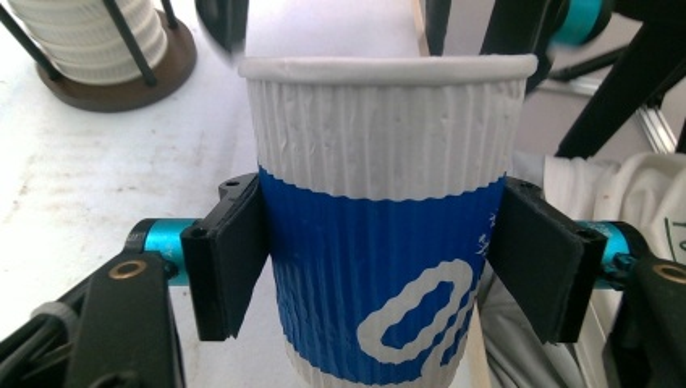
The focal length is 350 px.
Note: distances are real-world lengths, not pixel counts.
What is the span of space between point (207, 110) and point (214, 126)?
0.64 inches

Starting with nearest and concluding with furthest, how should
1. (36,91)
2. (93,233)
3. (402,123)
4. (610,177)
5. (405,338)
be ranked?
(402,123), (405,338), (93,233), (36,91), (610,177)

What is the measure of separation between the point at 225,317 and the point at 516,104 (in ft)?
0.237

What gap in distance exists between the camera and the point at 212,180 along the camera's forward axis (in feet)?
0.742

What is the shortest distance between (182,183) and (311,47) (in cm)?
16.0

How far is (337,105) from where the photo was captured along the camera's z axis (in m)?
0.060

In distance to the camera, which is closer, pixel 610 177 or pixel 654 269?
pixel 654 269

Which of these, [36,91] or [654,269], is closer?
[654,269]

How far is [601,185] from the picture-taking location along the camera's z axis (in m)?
0.328

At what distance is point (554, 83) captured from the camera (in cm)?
115.5

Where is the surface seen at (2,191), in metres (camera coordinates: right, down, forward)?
(-0.205, -0.001, 0.210)

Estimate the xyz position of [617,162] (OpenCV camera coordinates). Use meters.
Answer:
(0.276, -0.031, 0.350)

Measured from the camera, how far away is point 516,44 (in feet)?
0.337

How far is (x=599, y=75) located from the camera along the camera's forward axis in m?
1.180

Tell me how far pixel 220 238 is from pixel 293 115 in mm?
28

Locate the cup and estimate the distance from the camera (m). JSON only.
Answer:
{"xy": [381, 201], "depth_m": 0.066}

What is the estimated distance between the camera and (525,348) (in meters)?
0.277

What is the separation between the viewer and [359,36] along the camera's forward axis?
0.314 meters
